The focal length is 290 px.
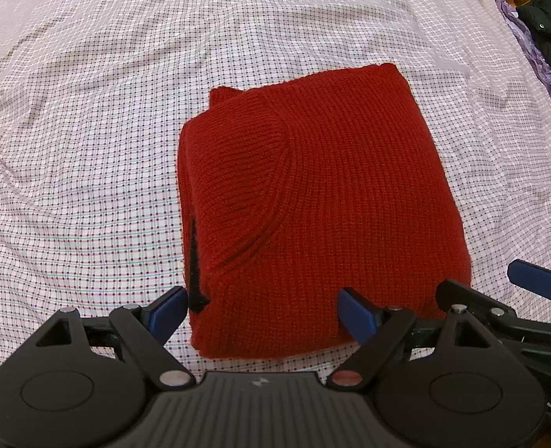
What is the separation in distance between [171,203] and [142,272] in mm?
68

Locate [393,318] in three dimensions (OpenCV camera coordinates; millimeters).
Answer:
(41, 32, 93)

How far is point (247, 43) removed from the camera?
326mm

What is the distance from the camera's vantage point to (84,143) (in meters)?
0.27

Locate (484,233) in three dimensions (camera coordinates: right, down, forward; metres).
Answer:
(0.253, 0.009, 0.293)

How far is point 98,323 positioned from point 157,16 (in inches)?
17.13

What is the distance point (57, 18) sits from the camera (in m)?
0.32

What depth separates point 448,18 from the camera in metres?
0.43

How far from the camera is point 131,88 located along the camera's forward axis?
29.2 cm

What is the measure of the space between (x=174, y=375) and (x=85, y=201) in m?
0.26

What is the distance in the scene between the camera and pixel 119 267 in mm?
241

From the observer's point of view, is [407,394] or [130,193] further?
[130,193]

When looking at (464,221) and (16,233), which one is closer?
(16,233)

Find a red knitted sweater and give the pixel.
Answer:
[312, 212]

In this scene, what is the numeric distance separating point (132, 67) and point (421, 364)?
39.5 centimetres

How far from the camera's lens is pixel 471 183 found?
310 mm

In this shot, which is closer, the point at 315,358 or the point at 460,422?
the point at 460,422

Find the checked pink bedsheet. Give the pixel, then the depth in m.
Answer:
(67, 154), 0.261 m

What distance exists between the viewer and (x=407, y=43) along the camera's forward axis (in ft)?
1.24
